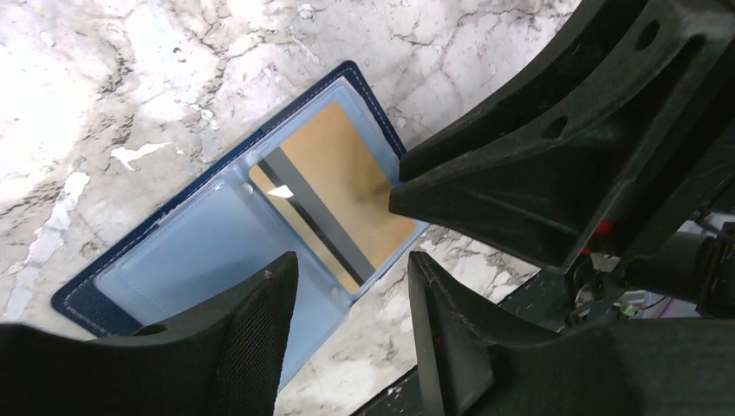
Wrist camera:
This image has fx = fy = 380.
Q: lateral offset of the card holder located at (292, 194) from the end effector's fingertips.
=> 2.9 centimeters left
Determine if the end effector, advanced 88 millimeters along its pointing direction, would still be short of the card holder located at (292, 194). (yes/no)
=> no
